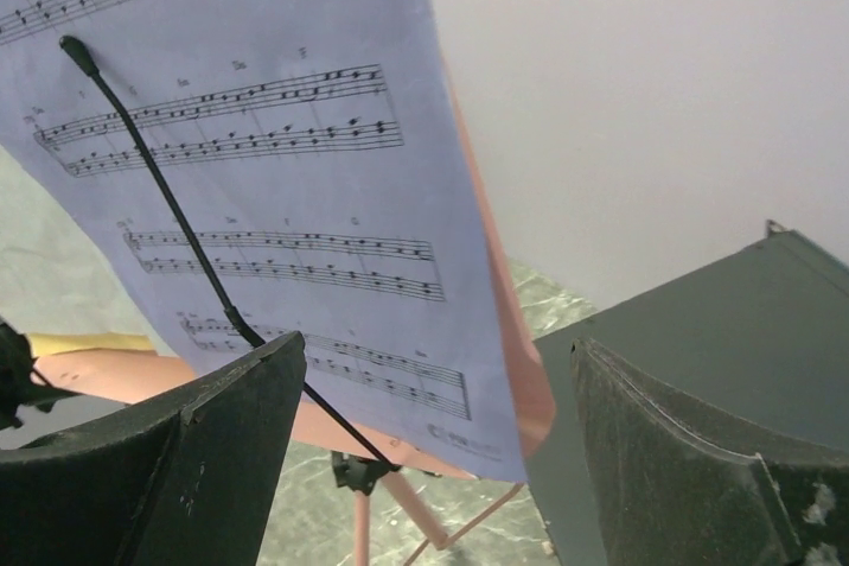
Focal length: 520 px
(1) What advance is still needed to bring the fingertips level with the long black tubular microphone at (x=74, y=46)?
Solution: 8.4 centimeters
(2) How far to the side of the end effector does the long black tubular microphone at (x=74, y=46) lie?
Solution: 12.0 centimeters left
